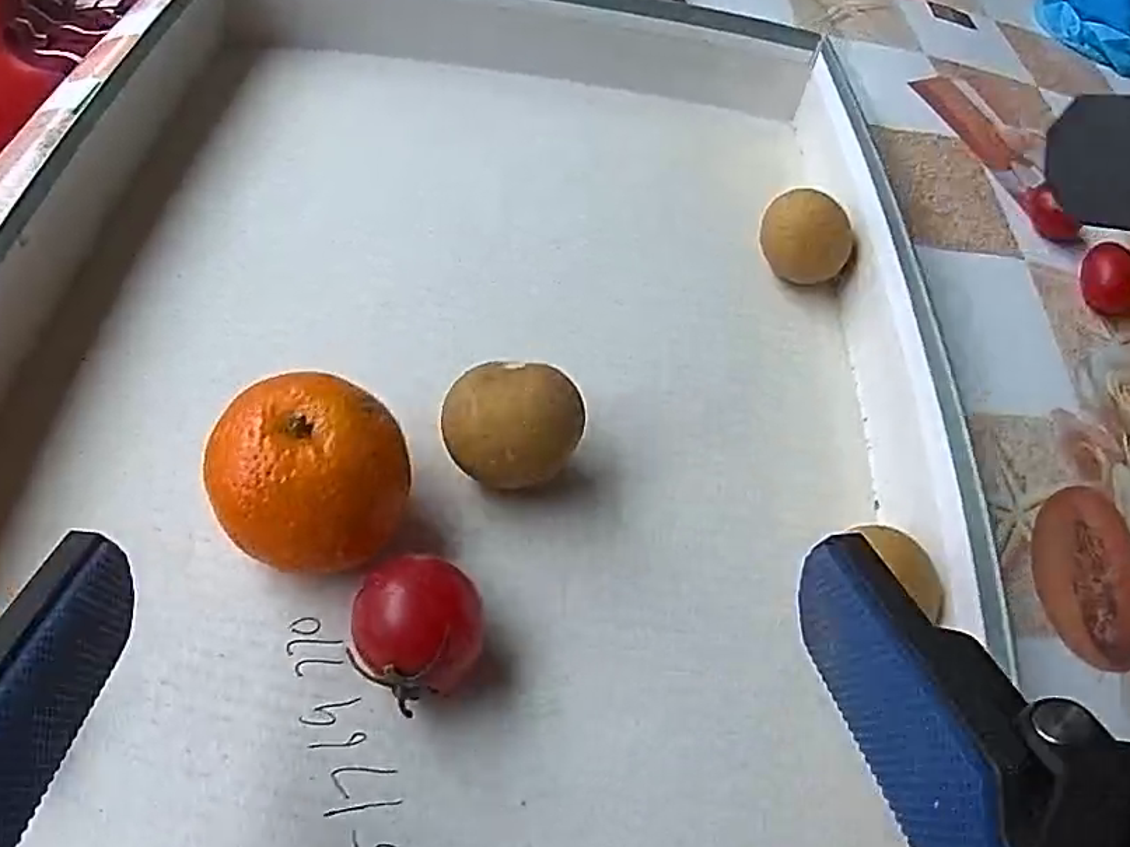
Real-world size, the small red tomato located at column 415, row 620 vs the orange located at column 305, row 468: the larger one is the orange.
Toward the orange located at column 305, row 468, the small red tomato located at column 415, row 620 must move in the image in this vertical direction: up.
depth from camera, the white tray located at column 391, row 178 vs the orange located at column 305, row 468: farther
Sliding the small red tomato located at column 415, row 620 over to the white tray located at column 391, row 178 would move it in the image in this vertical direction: up.
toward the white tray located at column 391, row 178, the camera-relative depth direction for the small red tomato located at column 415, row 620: farther
